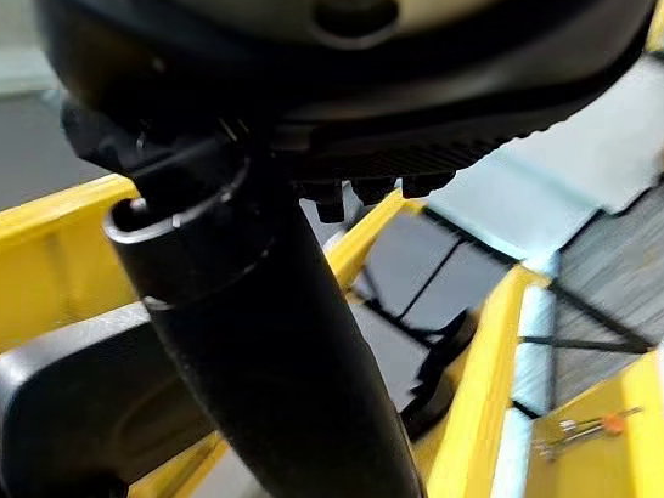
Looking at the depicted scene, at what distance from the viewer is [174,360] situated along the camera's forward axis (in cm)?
7.2

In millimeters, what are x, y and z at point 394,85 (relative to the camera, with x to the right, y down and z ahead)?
(8, -22, 51)

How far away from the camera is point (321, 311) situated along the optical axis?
0.069 m

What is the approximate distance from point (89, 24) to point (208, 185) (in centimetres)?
2.2

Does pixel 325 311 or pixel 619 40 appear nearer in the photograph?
pixel 619 40

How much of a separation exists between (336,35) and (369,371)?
6.3 cm

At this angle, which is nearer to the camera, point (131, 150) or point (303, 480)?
point (131, 150)

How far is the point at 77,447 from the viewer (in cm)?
17.7

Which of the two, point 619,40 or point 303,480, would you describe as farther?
point 303,480

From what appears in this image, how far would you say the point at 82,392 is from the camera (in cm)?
17.3

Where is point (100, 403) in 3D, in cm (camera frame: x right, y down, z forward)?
(-11.3, 7.6, 17.3)

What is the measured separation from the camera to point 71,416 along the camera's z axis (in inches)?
6.87

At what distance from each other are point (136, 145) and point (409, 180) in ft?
0.213

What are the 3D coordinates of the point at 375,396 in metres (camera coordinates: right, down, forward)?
(0.010, 0.033, 0.080)

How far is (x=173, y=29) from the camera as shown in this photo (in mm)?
44

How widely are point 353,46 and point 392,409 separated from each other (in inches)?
3.11

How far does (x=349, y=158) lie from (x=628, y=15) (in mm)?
40

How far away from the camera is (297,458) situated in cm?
7.5

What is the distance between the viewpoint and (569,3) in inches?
1.75

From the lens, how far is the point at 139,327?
158mm
